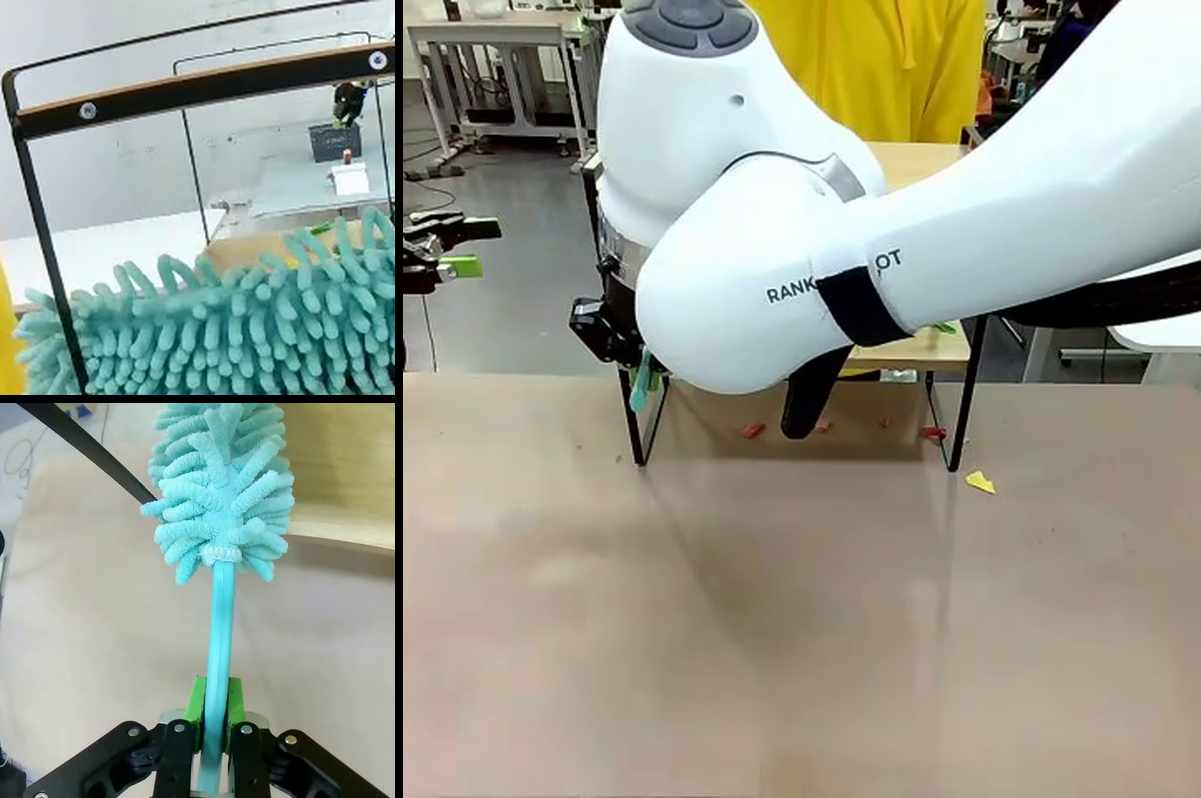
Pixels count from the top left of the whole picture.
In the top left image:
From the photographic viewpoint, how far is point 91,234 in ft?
5.34

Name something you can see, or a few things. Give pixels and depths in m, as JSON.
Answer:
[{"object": "teal duster", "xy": [287, 321], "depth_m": 0.281}]

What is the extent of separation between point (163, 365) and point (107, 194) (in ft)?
9.94

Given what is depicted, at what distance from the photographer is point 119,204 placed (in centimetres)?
341.7

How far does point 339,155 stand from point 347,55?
2.15m

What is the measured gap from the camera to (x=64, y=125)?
0.29m

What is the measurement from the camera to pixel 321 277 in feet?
0.95

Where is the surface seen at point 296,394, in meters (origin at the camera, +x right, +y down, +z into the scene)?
(0.047, 0.092, 0.288)

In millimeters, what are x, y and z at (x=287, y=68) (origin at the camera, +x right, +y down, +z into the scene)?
(38, -56, 270)

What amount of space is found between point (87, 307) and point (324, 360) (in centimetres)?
11.8

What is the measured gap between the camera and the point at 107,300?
306 millimetres

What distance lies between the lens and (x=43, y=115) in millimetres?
288

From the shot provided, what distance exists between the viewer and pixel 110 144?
11.235 feet

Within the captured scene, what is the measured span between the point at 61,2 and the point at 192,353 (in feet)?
9.56

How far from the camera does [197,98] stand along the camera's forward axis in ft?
0.92
